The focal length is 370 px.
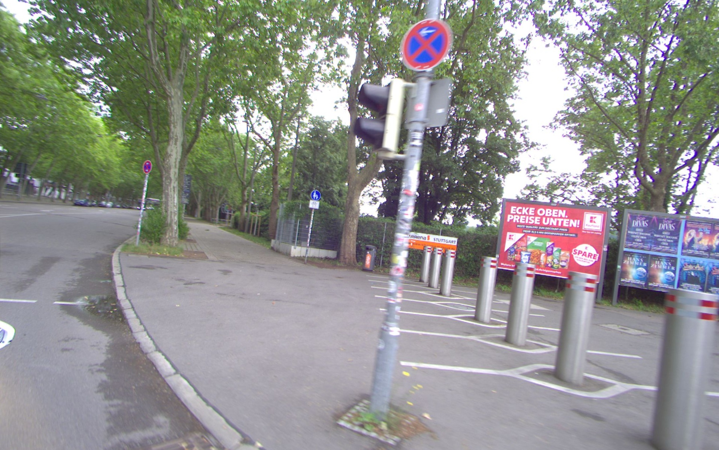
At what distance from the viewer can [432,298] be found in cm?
965

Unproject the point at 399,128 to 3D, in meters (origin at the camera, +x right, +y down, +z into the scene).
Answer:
(0.32, -0.85, 3.05)

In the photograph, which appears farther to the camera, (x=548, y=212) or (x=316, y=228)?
(x=316, y=228)

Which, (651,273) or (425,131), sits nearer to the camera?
(425,131)

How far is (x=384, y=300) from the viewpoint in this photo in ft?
27.6

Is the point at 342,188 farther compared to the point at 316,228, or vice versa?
the point at 342,188

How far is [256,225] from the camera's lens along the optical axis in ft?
114

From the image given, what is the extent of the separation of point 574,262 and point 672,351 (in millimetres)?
7694

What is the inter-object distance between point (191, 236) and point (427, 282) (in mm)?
17397

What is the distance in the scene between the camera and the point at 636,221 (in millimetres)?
13551

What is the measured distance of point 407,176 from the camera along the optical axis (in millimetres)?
3055

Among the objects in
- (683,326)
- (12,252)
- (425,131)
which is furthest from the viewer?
(683,326)

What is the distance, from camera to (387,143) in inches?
117

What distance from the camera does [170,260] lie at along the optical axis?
1066 centimetres

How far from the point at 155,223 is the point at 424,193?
19487 mm

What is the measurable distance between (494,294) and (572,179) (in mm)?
29448

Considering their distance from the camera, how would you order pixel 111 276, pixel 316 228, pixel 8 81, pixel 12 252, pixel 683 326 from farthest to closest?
pixel 8 81 → pixel 316 228 → pixel 683 326 → pixel 12 252 → pixel 111 276

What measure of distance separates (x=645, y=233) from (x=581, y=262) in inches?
94.2

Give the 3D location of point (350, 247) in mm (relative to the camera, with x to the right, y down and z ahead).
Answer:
(-464, 521, 16211)

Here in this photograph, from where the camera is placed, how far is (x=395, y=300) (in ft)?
28.3

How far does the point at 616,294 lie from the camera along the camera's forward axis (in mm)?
13558

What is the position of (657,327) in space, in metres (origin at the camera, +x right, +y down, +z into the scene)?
(7.56, 2.27, 9.41)

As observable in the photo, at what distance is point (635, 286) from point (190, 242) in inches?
791
